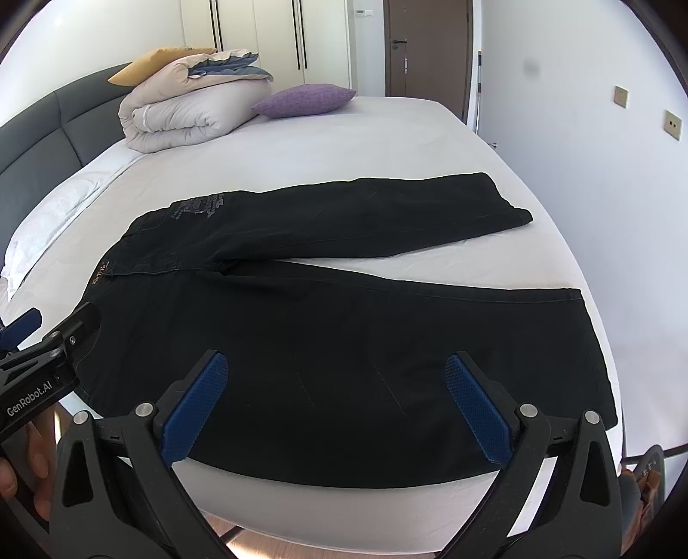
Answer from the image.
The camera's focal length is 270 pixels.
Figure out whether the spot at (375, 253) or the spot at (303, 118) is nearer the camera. The spot at (375, 253).
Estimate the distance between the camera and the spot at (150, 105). Roughly 81.6cm.
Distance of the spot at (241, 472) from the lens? Roughly 21.5cm.
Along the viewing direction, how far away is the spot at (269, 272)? Roughly 40.8cm.
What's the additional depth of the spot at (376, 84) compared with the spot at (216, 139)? Roughly 118.7cm.
